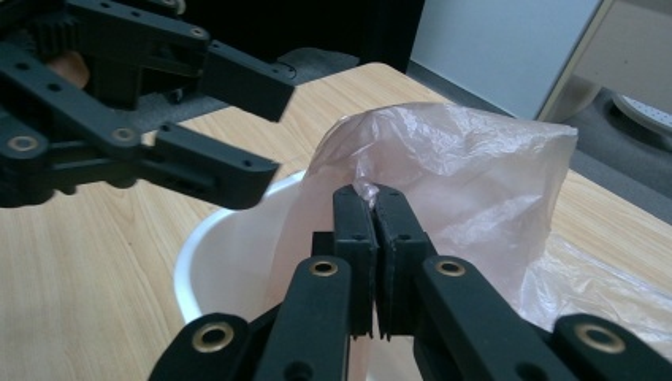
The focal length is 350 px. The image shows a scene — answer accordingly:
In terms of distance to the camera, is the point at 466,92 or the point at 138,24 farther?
the point at 466,92

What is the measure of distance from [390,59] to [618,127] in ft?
3.70

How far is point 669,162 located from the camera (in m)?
1.44

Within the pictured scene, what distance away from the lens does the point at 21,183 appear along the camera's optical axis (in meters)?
0.10

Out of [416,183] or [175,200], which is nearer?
[416,183]

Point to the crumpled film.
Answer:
[477, 167]

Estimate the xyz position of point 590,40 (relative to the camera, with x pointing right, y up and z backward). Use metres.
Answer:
(0.903, 0.531, -1.203)

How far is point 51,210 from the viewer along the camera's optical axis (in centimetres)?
34.2

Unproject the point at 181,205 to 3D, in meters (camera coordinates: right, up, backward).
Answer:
(-0.160, -0.015, -0.358)

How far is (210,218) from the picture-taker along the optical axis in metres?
0.15

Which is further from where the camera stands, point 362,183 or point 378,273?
point 362,183

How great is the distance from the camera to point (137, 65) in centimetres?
14.8

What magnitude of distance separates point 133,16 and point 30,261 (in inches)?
11.14

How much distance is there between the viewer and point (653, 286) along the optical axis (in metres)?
0.33

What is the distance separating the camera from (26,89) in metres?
0.10

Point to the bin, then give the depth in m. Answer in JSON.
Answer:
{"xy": [206, 262], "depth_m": 0.151}

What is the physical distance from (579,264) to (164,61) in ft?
1.27

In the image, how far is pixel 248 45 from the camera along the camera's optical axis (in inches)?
63.01
